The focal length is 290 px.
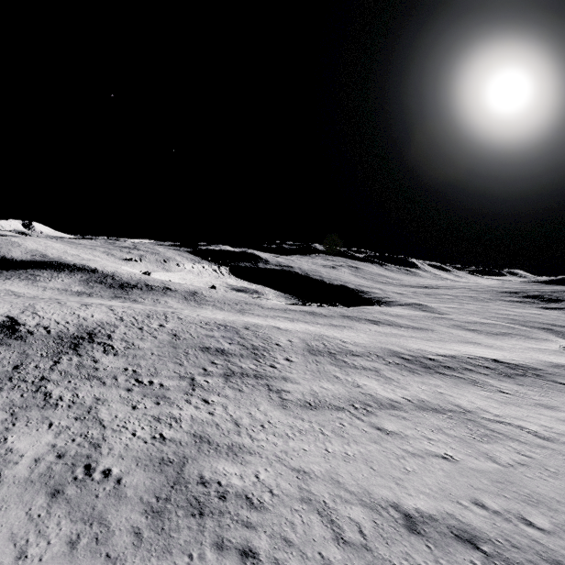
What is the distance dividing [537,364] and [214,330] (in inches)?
1785

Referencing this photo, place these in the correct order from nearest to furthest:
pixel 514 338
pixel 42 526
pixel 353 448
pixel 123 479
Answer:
pixel 42 526
pixel 123 479
pixel 353 448
pixel 514 338

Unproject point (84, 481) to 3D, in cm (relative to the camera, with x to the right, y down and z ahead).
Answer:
(-900, 911, 1339)

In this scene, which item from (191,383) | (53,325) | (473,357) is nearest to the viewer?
(191,383)

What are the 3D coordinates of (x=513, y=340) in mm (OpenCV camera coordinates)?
(55109, 14238, 69187)

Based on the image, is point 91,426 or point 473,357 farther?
point 473,357

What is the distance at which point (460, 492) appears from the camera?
13.5 metres

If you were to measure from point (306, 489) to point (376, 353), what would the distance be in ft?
94.8

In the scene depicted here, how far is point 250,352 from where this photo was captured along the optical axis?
116 feet

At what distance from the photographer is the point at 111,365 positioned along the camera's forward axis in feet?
91.1

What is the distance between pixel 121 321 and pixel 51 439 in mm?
26599

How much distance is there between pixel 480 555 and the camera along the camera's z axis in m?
10.1

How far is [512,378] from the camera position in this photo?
3387cm

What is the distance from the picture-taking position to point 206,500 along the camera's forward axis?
40.8 ft

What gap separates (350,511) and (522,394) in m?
27.4

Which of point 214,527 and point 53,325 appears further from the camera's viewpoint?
point 53,325

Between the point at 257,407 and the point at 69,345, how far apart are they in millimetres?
23063

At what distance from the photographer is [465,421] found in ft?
71.8

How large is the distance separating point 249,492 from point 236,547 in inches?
112

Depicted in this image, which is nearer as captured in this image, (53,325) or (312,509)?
(312,509)

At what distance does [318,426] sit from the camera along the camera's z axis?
1972cm

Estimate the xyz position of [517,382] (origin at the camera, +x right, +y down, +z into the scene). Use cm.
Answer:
(2670, 1144, 3281)

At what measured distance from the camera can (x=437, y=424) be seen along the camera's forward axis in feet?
69.0
